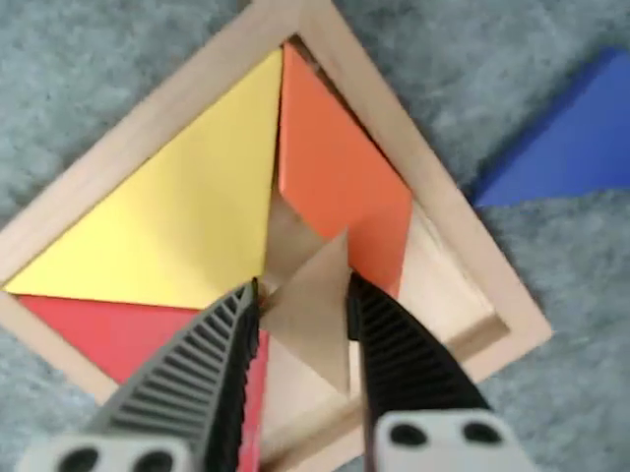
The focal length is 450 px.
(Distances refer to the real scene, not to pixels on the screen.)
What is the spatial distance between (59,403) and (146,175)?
9.3cm

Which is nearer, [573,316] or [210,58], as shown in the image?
[210,58]

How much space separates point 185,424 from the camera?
0.257 ft

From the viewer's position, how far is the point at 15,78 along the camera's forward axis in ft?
0.338

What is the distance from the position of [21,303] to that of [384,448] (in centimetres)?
10.3

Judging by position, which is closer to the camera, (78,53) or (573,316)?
(78,53)

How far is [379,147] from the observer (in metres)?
0.106

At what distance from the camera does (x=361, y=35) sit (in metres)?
0.098

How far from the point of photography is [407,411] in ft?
0.264

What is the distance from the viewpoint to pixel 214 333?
0.099 metres

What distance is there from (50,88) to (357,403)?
120 mm

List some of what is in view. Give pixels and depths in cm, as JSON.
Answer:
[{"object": "large yellow triangle", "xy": [168, 206], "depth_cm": 10.6}, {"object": "square wooden tray", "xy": [434, 187], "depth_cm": 10.8}, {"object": "tan wooden triangle", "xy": [313, 319], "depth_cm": 11.5}]

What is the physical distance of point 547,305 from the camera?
127 millimetres

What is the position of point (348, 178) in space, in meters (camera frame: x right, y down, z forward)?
(0.010, -0.012, 0.105)

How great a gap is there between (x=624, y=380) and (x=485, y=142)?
0.092m

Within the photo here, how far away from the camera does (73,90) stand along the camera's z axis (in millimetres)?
104

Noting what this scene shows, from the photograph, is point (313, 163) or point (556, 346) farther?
point (556, 346)

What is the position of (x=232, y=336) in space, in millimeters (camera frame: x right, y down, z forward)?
(-16, 23, 98)
